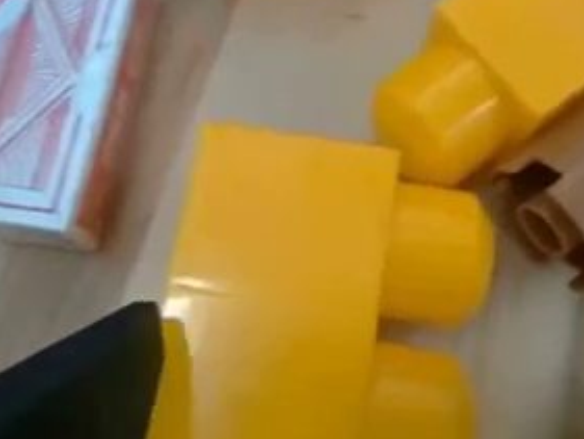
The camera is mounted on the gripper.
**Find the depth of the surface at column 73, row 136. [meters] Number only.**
0.141

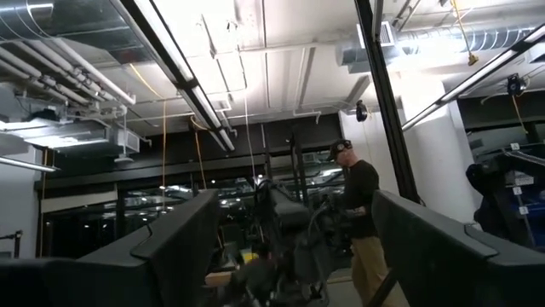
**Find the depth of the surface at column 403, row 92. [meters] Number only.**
3.777

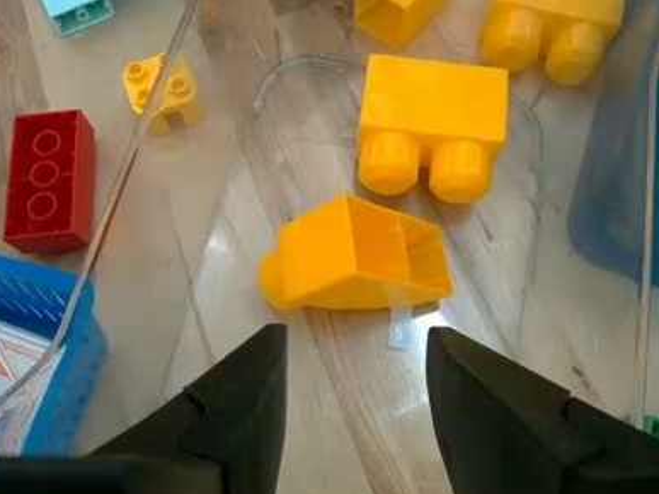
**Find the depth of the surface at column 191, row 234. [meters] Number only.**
0.262

